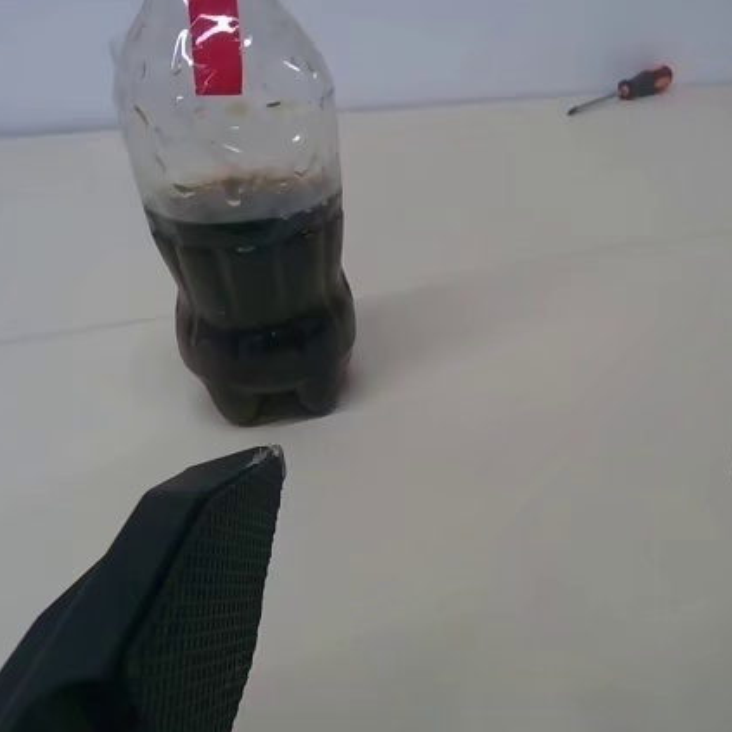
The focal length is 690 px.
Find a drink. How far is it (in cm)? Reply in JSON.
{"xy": [250, 244], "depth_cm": 20.1}
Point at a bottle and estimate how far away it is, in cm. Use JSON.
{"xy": [224, 89], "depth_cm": 18.7}
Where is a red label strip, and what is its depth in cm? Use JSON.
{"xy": [211, 42], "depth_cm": 18.3}
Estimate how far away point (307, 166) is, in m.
0.201
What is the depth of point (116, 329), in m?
0.286
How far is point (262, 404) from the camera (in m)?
0.241
